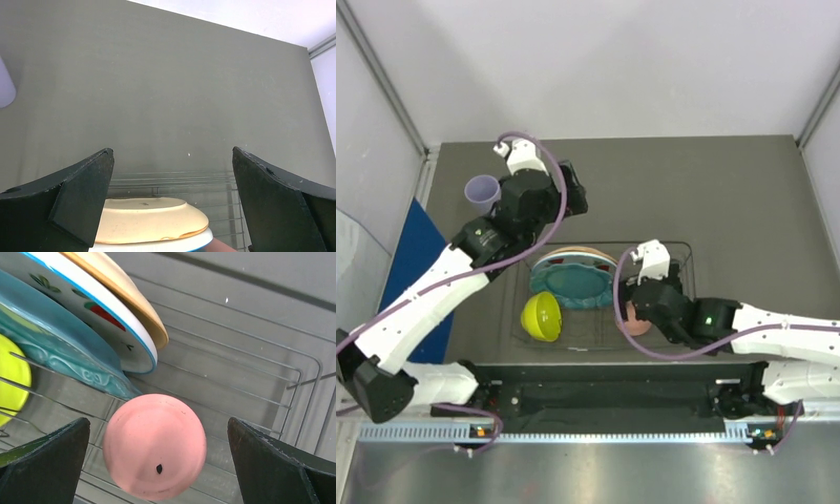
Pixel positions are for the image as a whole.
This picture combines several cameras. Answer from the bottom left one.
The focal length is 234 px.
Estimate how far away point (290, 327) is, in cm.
29.4
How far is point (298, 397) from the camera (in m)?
0.28
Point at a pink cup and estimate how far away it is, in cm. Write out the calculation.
Location: (155, 445)
Endpoints: (155, 393), (155, 500)
Span in pixels = 500 − 393 = 107 px
True span ≈ 6.1 cm
Depth = focal length × true span ÷ span in pixels = 234 × 6.1 ÷ 107 = 13.3 cm
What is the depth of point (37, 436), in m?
0.29
